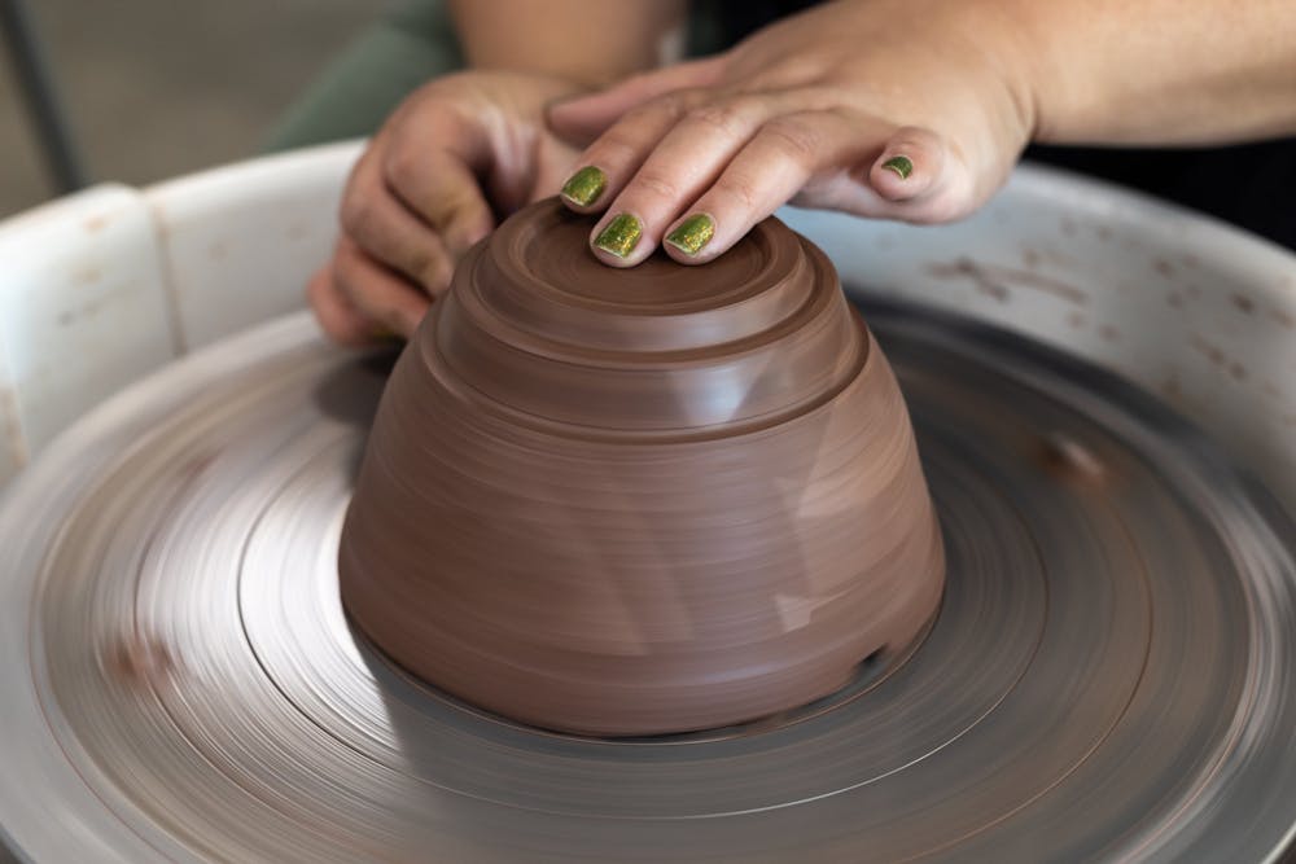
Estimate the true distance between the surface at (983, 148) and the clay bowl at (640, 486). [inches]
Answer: Measured in 3D, the distance from the surface at (983, 148) to the clay bowl at (640, 486) is 7.7 in.
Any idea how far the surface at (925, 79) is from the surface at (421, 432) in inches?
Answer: The estimated distance from the surface at (421, 432) to the surface at (925, 79) is 8.1 in.
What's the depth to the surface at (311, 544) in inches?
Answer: Measured from the camera, the surface at (311, 544) is 23.5 in away.
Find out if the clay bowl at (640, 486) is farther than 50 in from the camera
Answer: No.
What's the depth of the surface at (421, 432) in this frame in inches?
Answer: Seen from the camera, the surface at (421, 432) lies at a depth of 21.0 in.
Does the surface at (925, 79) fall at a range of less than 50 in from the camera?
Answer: Yes.
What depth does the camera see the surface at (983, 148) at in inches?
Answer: From the viewpoint of this photo, the surface at (983, 148) is 25.1 in away.
